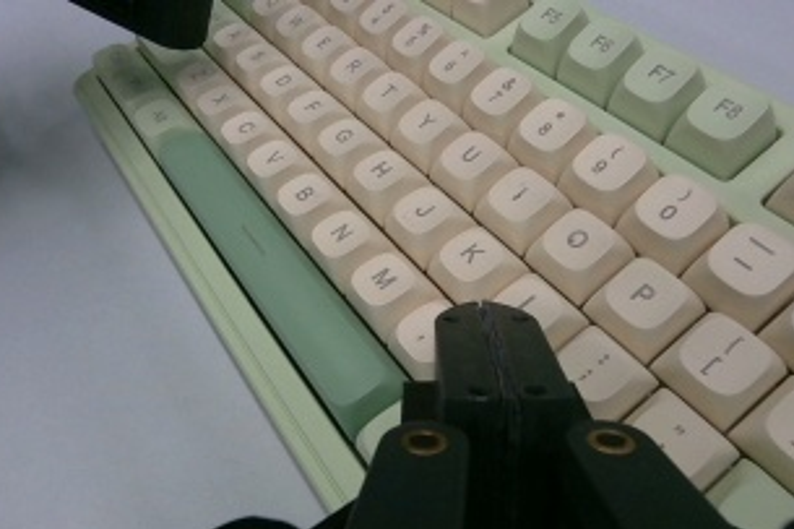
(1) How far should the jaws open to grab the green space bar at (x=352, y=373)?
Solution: Approximately 0.017 meters
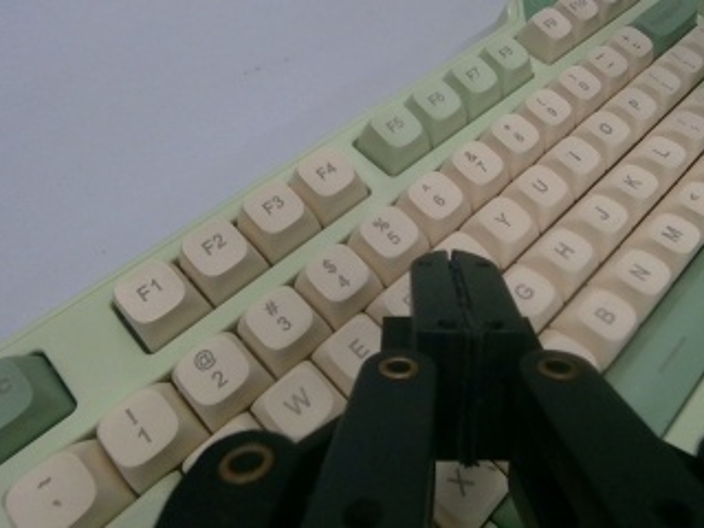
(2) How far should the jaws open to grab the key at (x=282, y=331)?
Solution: Approximately 0.017 meters
